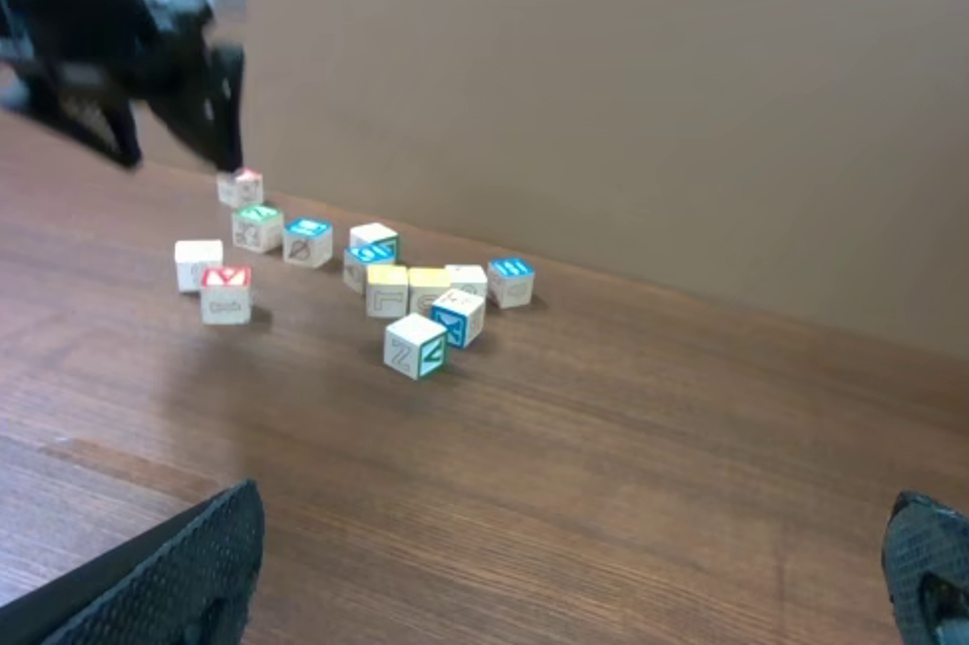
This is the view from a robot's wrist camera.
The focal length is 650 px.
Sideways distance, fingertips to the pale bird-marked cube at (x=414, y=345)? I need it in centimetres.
left by 10.6

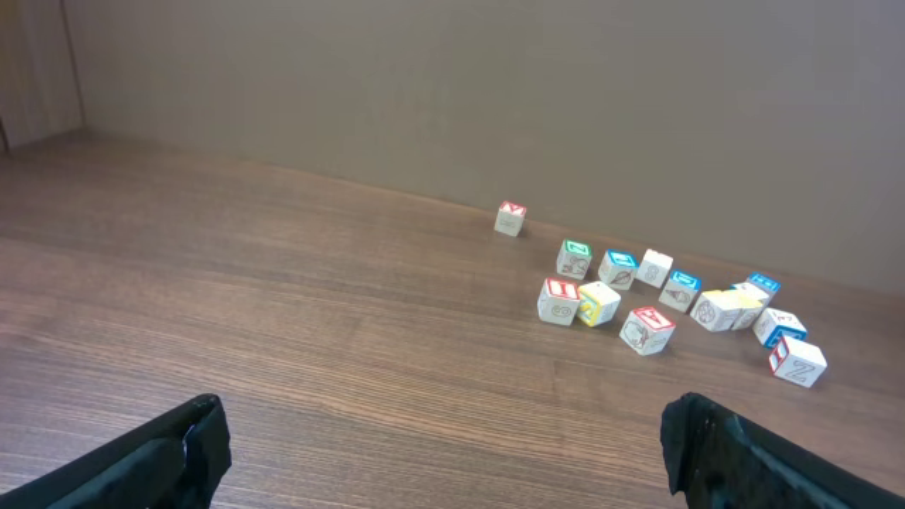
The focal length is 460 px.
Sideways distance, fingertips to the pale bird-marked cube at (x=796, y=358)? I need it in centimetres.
right by 30.8

